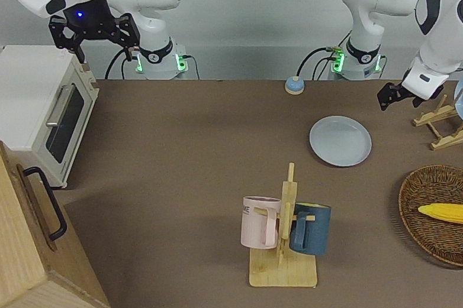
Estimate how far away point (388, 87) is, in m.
0.868
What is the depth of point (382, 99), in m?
0.892
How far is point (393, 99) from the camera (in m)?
0.899
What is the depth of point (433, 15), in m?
0.709
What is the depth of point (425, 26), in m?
0.736
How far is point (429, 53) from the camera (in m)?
0.738
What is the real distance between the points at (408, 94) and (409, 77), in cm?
11.7
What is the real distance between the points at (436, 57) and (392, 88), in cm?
14.6
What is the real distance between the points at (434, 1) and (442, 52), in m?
0.103
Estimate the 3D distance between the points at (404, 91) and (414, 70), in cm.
10.8
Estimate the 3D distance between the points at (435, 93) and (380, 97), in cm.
13.4
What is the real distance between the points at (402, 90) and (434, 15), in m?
0.198
